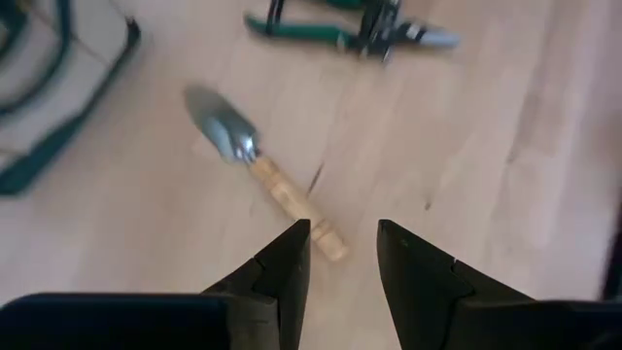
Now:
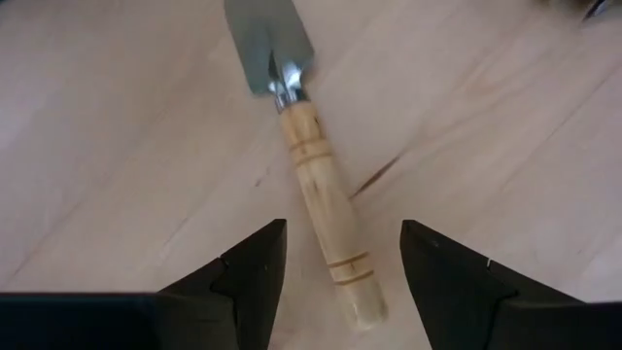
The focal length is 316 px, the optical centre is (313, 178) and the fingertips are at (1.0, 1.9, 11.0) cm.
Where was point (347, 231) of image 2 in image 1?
[311, 211]
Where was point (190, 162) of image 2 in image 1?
[205, 213]
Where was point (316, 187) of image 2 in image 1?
[285, 196]
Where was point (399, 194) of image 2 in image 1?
[332, 185]
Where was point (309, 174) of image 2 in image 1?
[279, 191]
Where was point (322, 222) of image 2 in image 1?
[296, 211]
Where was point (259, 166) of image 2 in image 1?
[248, 200]
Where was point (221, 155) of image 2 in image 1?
[222, 202]
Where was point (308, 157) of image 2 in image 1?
[274, 183]
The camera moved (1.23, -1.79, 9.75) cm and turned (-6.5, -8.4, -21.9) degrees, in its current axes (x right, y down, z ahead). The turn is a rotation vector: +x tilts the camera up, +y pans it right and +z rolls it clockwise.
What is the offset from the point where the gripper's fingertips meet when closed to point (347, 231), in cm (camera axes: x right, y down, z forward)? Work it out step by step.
Same point in image 1: (311, 211)
Lens distortion: small
With the camera's turn undone = (311, 211) rotated by (6.5, 8.4, 21.9) degrees = (351, 182)
Shift in y = 182 - 231 = -49 px
Pixels from centre = 182 - 178 = 4 px
Depth = (focal length * move down - pixels from centre * move ahead) / shift = (316 * (-1.79) - 4 * 9.75) / (-49) = (-565.64 - 39) / (-49) = -604.64 / (-49) = 12.3 cm
Right of the camera = (x - centre x) * depth / focal length = (347 - 313) * 12.3 / 316 = 1.3 cm
Down from the camera = (y - centre y) * depth / focal length = (231 - 178) * 12.3 / 316 = 2.1 cm
From the fingertips = (right, down, depth) - fingertips = (1.3, 2.1, 12.3) - (1.0, 1.9, 11.0) = (0.3, 0.2, 1.3) cm
Would the fingertips close on that exact spot? maybe
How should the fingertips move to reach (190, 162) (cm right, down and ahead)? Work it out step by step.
Same point in image 1: (205, 213)
Lens distortion: small
With the camera's turn undone = (205, 213) rotated by (6.5, 8.4, 21.9) degrees = (255, 145)
Shift in x = 255 - 190 = 65 px
Pixels from centre = 255 - 313 = -58 px
Depth = (focal length * move right - pixels from centre * move ahead) / shift = (316 * 1.23 - (-58) * 9.75) / 65 = (388.68 - (-565.5)) / 65 = 954.18 / 65 = 14.7 cm
Right of the camera = (x - centre x) * depth / focal length = (190 - 313) * 14.7 / 316 = -5.7 cm
Down from the camera = (y - centre y) * depth / focal length = (162 - 178) * 14.7 / 316 = -0.7 cm
From the fingertips = (right, down, depth) - fingertips = (-5.7, -0.7, 14.7) - (1.0, 1.9, 11.0) = (-6.7, -2.6, 3.7) cm
Would the fingertips close on that exact spot? no
